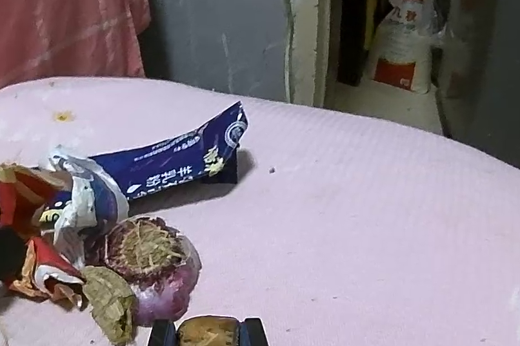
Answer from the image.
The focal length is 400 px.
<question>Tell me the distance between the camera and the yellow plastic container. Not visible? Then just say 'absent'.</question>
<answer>absent</answer>
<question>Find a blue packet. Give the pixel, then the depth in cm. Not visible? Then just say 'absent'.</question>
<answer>(x=173, y=171), 17.5 centimeters</answer>
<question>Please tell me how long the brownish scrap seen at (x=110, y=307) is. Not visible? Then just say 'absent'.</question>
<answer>2.9 centimeters.</answer>
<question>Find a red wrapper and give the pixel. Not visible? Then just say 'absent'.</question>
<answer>(x=24, y=198)</answer>
